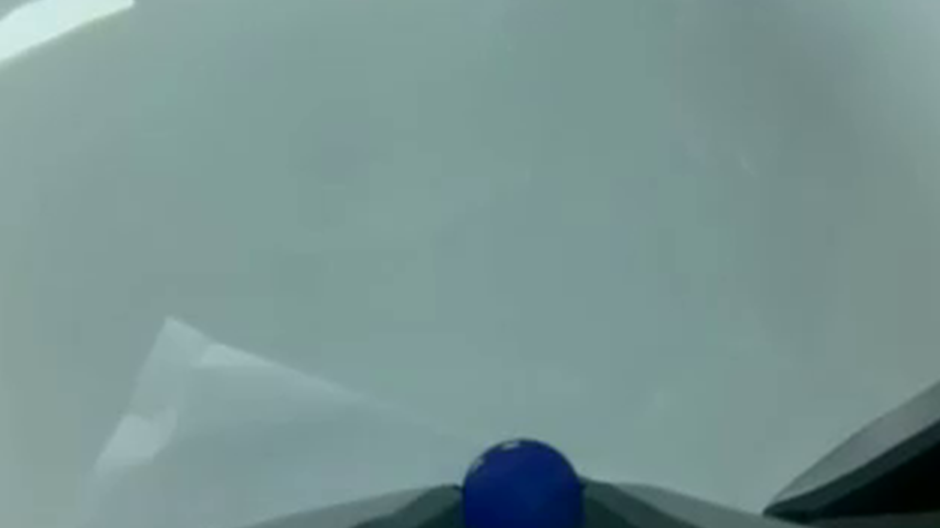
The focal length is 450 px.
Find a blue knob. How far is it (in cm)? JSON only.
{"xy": [521, 502], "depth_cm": 9.9}
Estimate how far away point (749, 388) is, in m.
0.118
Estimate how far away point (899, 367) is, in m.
0.126
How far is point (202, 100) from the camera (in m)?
0.127
